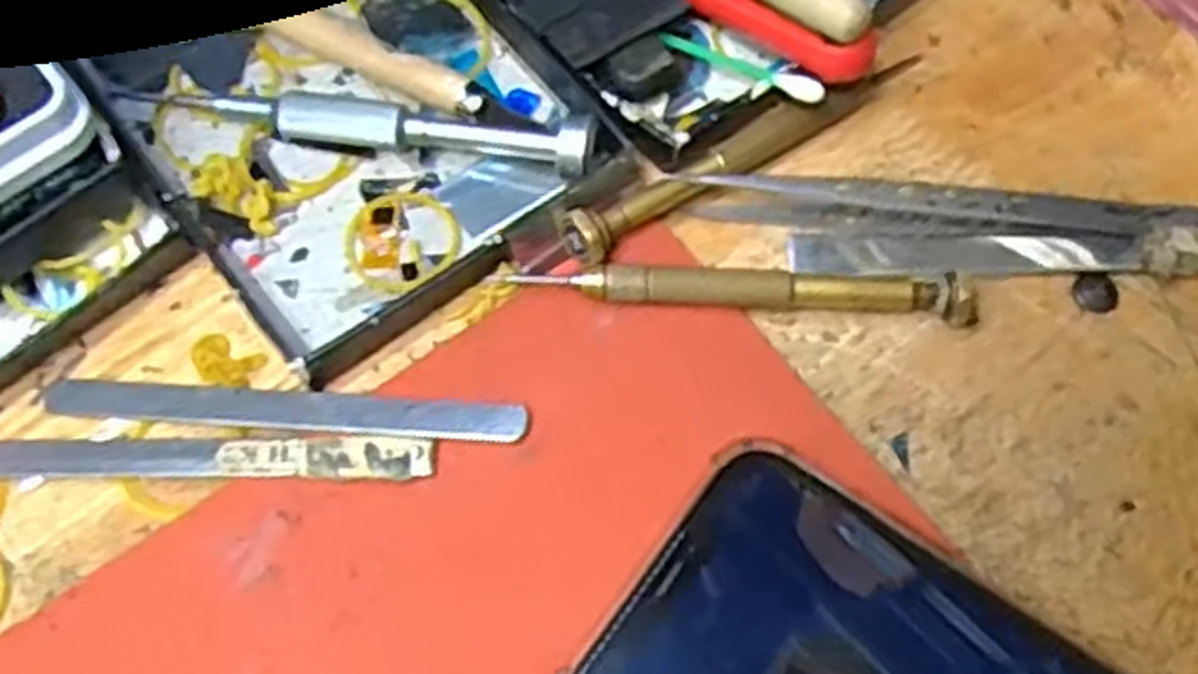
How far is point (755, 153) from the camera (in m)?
0.283
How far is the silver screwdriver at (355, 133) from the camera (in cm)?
29.1
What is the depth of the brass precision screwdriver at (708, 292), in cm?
27.4
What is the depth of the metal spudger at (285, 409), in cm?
26.6
